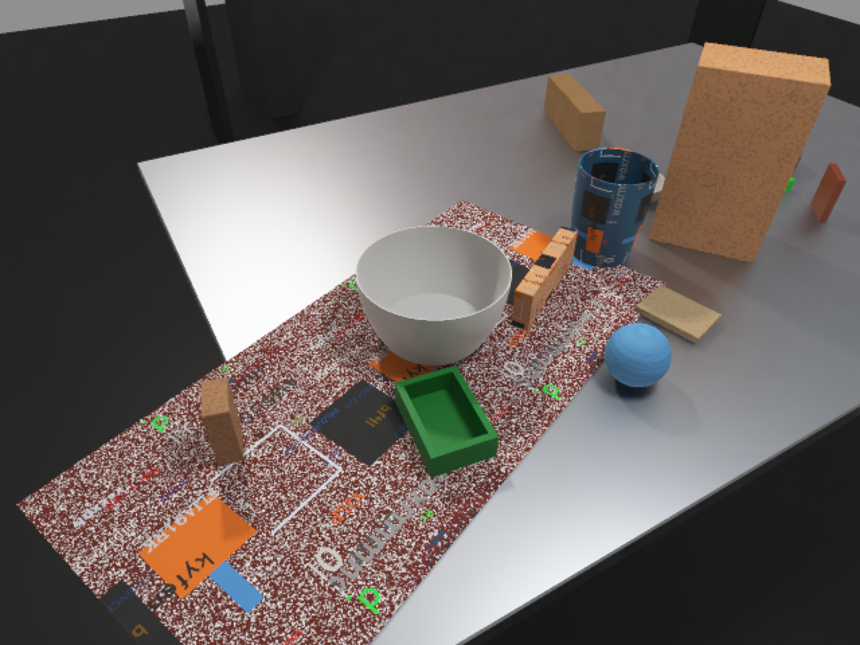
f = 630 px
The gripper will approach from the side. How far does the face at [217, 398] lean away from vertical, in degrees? 90 degrees
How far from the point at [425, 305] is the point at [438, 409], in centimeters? 16.4 cm
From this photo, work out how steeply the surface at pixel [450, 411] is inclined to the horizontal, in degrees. 0 degrees
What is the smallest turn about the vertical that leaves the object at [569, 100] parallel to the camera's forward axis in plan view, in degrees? 12 degrees
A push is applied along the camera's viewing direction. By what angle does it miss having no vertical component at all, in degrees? 42 degrees
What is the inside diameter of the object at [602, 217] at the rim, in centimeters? 9.1 cm
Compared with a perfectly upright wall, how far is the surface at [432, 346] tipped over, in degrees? 14 degrees
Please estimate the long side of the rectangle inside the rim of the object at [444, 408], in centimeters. 8.4 cm
